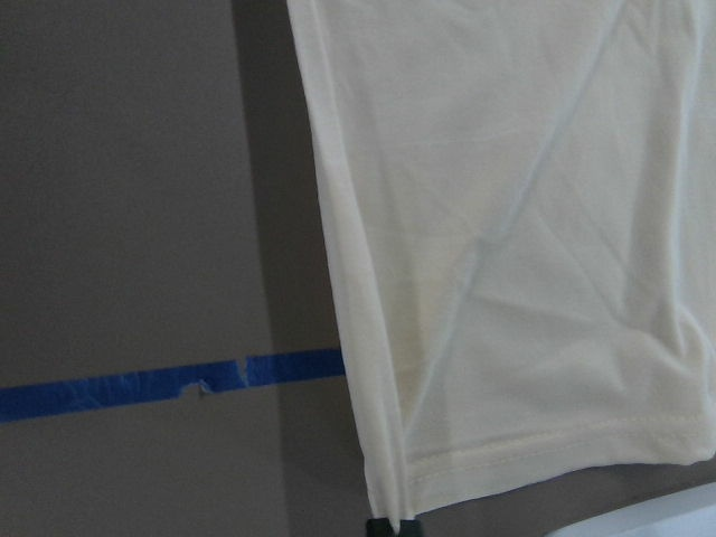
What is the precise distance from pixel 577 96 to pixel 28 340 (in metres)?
0.21

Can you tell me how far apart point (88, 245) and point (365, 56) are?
11.1 cm

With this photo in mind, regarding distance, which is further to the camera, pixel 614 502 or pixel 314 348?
pixel 614 502

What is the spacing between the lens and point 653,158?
0.22m

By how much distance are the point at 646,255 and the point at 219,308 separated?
178 millimetres

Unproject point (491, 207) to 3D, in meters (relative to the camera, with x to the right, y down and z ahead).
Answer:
(0.051, -0.024, 0.198)

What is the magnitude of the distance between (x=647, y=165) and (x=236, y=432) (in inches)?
7.80

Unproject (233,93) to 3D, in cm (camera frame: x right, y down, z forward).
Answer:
(-4.1, -5.8, 17.0)

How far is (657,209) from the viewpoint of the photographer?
22.5 cm

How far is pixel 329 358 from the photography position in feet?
0.60

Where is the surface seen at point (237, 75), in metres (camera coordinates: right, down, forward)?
(-0.040, -0.064, 0.170)

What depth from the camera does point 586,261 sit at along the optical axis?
21.5 centimetres

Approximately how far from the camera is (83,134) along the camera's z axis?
15.8 cm

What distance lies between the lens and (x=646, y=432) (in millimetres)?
224

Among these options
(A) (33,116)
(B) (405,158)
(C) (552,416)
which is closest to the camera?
(A) (33,116)

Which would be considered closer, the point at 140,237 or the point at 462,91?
the point at 140,237

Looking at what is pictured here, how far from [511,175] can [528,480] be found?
12.2 centimetres

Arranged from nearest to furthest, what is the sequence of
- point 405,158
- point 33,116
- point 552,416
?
point 33,116 < point 405,158 < point 552,416

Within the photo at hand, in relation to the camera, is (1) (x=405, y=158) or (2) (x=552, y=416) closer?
(1) (x=405, y=158)

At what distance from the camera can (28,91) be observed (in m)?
0.15

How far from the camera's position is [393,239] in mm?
189

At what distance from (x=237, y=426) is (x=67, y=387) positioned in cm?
5.4

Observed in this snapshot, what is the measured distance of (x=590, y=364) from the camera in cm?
21.7
